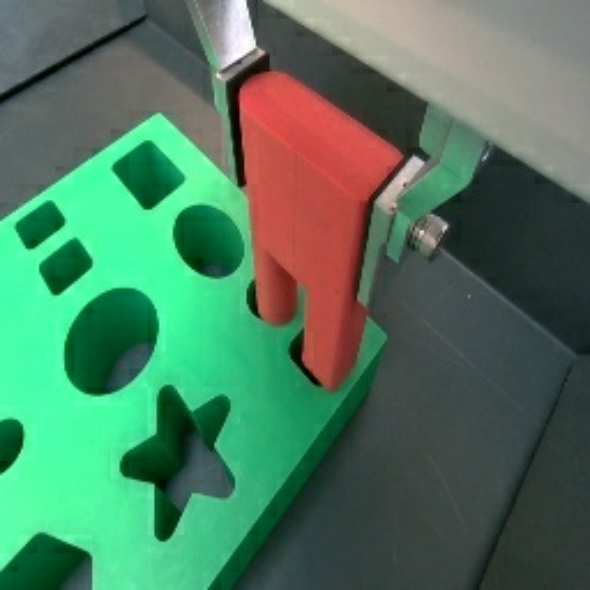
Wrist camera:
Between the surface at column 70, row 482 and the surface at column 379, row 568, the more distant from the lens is the surface at column 379, row 568.
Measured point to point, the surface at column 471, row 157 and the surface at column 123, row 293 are 20.1 cm apart.
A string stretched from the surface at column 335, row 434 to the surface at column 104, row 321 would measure 15.3 cm.
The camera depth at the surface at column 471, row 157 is 8.4 cm.
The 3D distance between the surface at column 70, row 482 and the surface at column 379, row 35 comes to 18.8 cm.
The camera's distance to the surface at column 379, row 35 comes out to 7.5 cm.
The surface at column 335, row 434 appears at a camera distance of 21.6 cm.
